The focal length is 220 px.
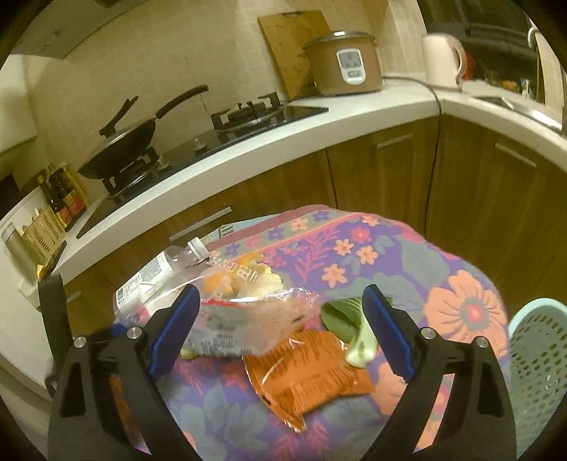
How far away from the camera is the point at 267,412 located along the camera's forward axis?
15.2 centimetres

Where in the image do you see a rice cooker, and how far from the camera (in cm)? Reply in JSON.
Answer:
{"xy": [344, 64], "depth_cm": 52.3}

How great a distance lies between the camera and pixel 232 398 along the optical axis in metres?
0.170

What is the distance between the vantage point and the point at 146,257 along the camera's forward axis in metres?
0.404

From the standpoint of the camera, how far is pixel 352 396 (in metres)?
0.143

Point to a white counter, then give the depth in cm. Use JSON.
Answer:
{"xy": [248, 149], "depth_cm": 37.5}

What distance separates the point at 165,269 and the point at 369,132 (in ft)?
1.544

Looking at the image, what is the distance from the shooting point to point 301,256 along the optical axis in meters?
0.289

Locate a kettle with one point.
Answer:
[443, 60]

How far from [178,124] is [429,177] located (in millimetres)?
970

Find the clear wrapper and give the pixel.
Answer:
(248,319)

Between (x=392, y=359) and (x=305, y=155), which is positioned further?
(x=305, y=155)

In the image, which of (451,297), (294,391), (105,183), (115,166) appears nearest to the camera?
(294,391)

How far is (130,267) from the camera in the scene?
1.315ft

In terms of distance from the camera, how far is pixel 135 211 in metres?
0.340

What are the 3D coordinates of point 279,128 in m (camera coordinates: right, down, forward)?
(-0.007, -0.214, 0.426)

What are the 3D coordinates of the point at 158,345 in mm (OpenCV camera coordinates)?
(-49, 46, 67)

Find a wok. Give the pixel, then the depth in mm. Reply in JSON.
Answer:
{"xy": [124, 142], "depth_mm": 444}

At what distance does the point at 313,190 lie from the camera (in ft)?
1.561

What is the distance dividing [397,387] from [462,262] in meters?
0.166

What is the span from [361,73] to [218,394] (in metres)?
0.831

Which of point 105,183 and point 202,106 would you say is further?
point 202,106

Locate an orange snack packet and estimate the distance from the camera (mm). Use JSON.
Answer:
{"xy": [308, 372], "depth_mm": 138}
